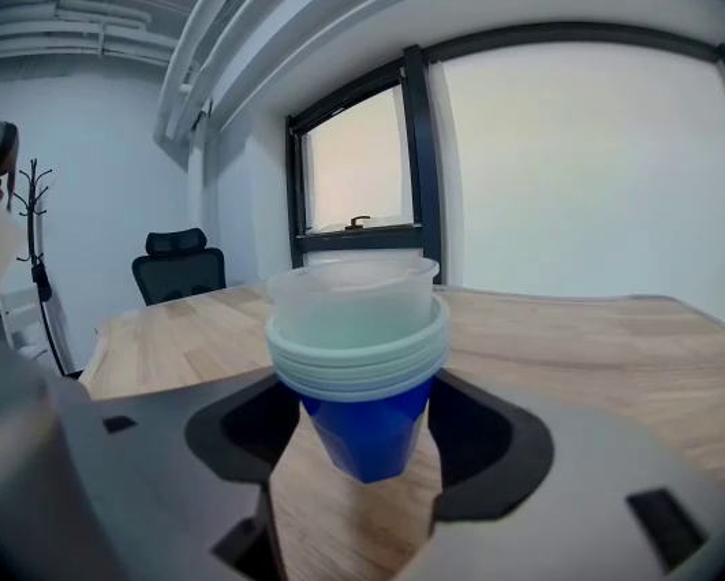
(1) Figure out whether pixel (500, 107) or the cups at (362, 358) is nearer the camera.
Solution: the cups at (362, 358)
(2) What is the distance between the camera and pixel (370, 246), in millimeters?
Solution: about 1008 millimeters
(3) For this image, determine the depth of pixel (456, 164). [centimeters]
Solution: about 71 centimeters
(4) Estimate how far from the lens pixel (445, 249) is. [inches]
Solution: about 31 inches
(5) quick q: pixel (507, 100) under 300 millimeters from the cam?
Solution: no
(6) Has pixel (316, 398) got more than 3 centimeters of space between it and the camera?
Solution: yes
